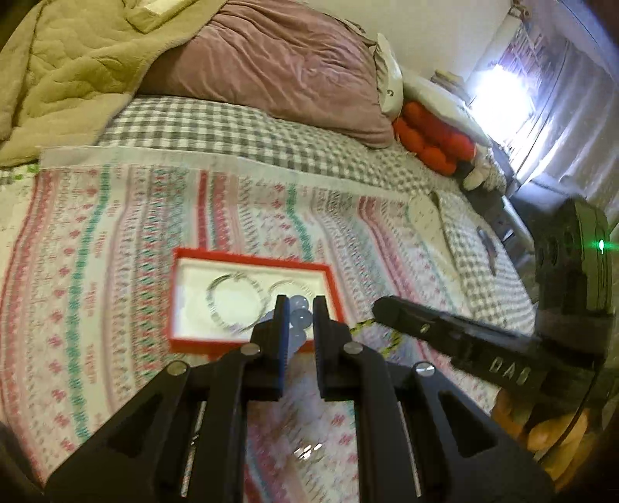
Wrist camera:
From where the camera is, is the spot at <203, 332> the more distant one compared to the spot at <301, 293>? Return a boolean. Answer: False
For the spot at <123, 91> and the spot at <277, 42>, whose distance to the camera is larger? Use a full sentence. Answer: Comparing the spot at <277, 42> and the spot at <123, 91>, the more distant object is the spot at <277, 42>.
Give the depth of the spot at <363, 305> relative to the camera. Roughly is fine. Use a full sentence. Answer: Along the camera's viewing axis, the spot at <363, 305> is 333 millimetres out.
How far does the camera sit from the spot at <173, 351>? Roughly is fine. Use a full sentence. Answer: The distance between the lens and the spot at <173, 351> is 188 millimetres.
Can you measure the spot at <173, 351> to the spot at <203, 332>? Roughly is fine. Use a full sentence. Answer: The real-world distance between the spot at <173, 351> and the spot at <203, 332> is approximately 41 millimetres.
